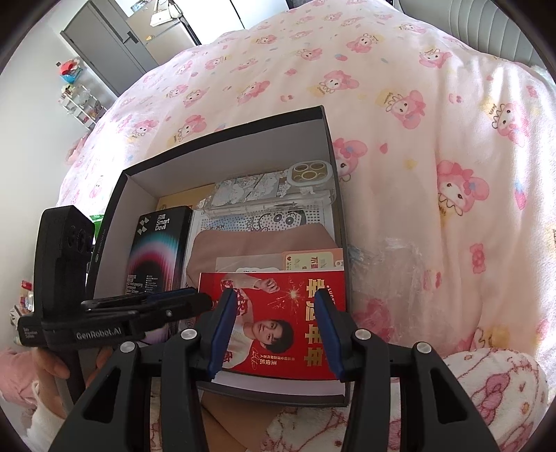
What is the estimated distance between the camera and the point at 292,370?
145 mm

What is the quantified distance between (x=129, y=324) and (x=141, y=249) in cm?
17.6

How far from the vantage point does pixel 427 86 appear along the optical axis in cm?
21.0

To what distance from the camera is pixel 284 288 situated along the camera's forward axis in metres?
0.173

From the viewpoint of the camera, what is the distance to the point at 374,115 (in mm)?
256

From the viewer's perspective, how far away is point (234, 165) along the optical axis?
25.5 centimetres

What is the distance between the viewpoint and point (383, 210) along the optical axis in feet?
0.686

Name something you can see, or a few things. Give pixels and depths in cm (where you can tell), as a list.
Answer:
- crinkled clear wrapper [393,264]
- pink cartoon-print duvet [417,139]: 21.6 cm
- grey cabinet [115,45]
- red card [278,296]: 17.2 cm
- dark-rimmed box [226,136]: 20.9 cm
- clear phone case [278,188]

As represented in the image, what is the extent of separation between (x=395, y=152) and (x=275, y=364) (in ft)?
0.890

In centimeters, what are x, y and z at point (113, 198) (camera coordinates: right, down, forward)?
(-23.5, -5.8, 24.2)

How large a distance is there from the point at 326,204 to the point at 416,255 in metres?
0.106

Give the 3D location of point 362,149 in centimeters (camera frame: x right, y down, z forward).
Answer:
(11.4, -11.5, 24.6)

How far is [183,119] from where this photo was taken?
0.424 m

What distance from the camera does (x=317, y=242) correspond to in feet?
0.616

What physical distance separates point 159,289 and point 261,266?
0.456 feet

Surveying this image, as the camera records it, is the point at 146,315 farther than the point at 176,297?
No

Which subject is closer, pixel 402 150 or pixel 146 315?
pixel 146 315

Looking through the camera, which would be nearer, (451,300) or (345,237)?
(345,237)
